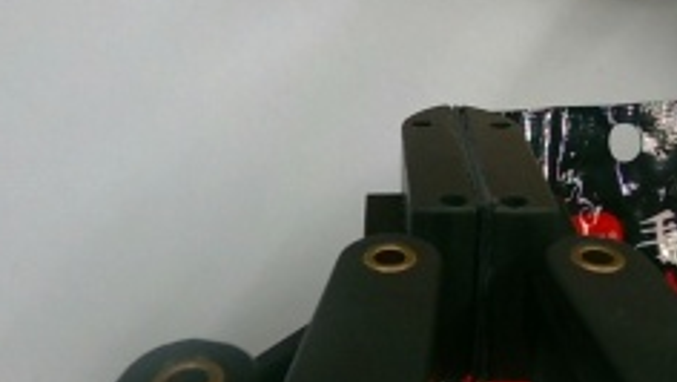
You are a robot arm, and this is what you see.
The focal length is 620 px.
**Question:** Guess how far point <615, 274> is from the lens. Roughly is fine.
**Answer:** Around 7 centimetres.

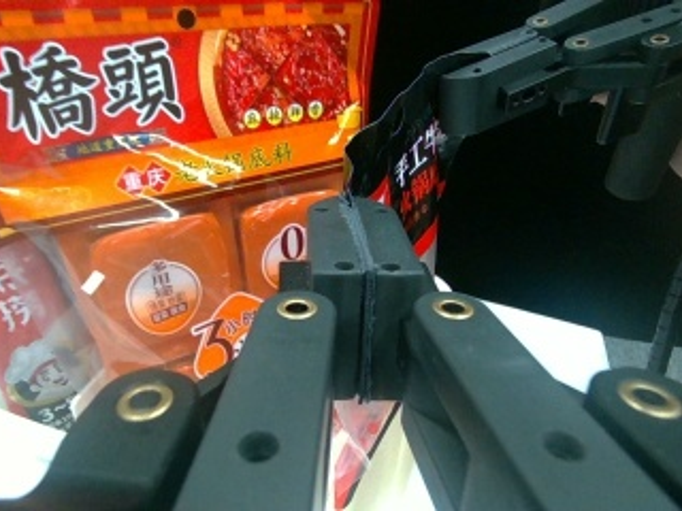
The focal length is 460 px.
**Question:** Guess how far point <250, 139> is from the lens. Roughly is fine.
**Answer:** Around 22 centimetres.

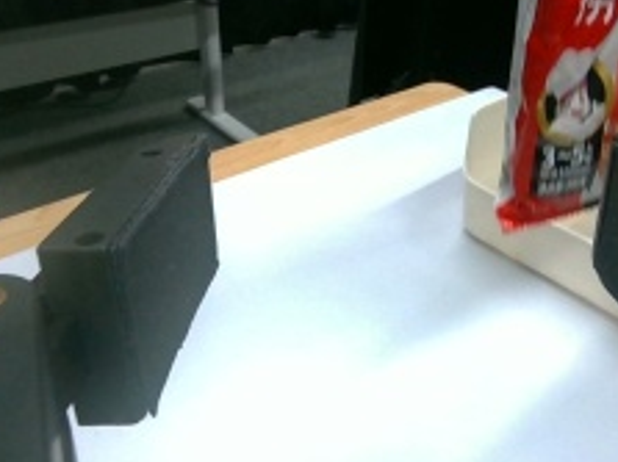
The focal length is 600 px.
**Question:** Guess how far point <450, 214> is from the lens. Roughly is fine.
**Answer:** Around 46 centimetres.

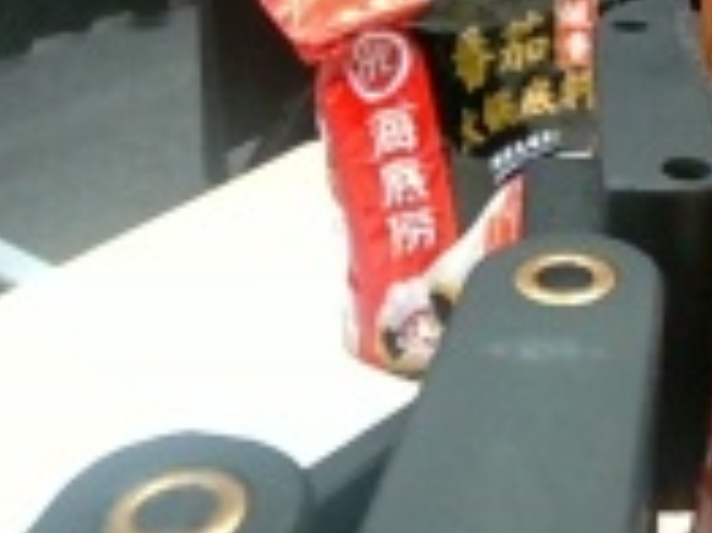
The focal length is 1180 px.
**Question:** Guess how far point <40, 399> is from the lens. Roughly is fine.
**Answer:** Around 55 centimetres.

